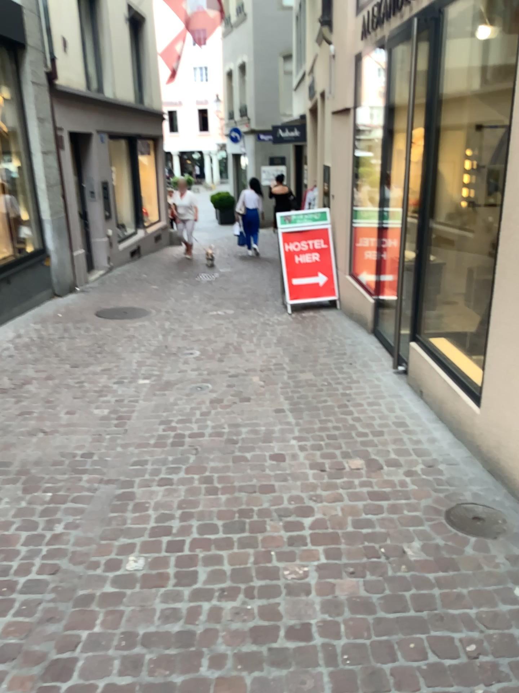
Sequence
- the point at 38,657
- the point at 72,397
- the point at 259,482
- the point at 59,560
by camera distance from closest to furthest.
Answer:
1. the point at 38,657
2. the point at 59,560
3. the point at 259,482
4. the point at 72,397

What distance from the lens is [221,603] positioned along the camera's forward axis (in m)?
2.12

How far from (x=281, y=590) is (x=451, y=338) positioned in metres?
2.19

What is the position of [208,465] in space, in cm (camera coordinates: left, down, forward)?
(28, 71, 319)

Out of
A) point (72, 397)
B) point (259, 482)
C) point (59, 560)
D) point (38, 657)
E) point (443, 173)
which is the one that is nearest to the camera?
point (38, 657)

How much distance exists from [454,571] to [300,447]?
1279mm

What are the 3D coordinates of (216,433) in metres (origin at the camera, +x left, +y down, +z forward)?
(0.27, 0.59, 3.61)

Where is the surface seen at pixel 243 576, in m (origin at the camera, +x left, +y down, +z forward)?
(0.06, 0.94, 2.26)

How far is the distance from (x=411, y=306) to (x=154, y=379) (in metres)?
2.13

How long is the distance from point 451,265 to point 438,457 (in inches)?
56.4

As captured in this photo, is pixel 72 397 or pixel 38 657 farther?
pixel 72 397

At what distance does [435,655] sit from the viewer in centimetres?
185

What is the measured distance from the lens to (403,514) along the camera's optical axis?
264 cm

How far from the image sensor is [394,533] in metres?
2.50

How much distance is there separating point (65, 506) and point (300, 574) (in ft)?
4.13

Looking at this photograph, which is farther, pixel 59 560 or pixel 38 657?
pixel 59 560

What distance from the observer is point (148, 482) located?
120 inches

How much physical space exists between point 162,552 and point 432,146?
3.19 m

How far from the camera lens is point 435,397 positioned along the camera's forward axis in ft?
12.2

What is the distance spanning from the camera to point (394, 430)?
139 inches

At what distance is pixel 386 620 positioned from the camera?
2.00 metres

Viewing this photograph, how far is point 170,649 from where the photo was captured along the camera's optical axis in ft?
6.31
